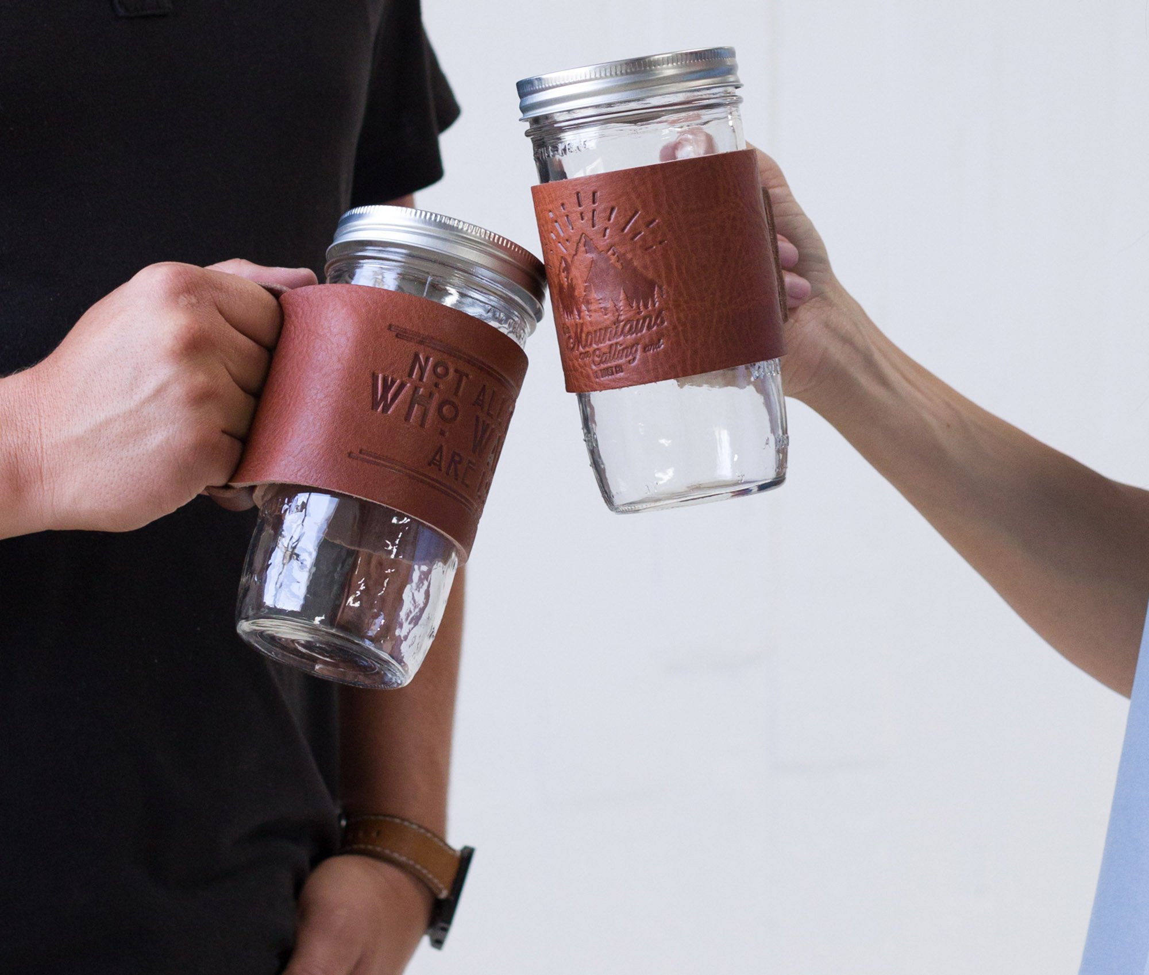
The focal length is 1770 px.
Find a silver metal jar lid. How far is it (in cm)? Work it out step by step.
Pixel: (627, 79)
Edges: (519, 97), (735, 63)
Span in pixels = √((735 - 519)² + (97 - 63)²) = 219 px
Physical span ≈ 7.8 cm
Distance from the camera = focal length · physical span / span in pixels = 1770 · 7.8 / 219 = 63.0 cm
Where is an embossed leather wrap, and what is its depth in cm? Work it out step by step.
Pixel: (386, 404)
Edges: (269, 374), (505, 434)
Span in pixels = √((505 - 269)² + (434 - 374)²) = 244 px
Physical span ≈ 8.7 cm
Distance from the camera = focal length · physical span / span in pixels = 1770 · 8.7 / 244 = 63.1 cm
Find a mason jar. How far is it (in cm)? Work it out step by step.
Pixel: (350, 543)
Edges: (316, 674), (454, 219)
Span in pixels = √((454 - 316)² + (674 - 219)²) = 475 px
Physical span ≈ 17.8 cm
Distance from the camera = focal length · physical span / span in pixels = 1770 · 17.8 / 475 = 66.3 cm
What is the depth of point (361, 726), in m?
0.929
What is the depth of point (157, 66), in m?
0.767
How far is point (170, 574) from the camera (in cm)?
77.0
